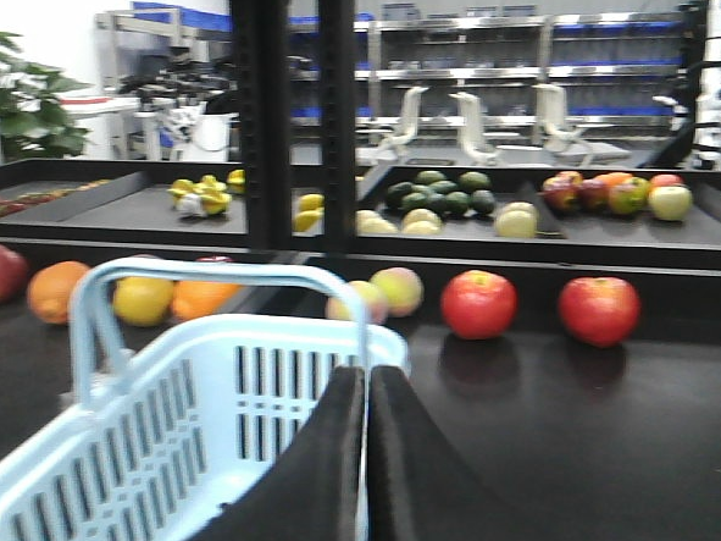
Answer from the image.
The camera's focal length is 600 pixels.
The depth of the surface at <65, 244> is 105 cm.
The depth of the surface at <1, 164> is 189 cm.
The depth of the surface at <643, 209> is 145 cm.
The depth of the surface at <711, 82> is 213 cm.
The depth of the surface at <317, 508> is 7 cm.
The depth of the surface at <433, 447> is 9 cm.
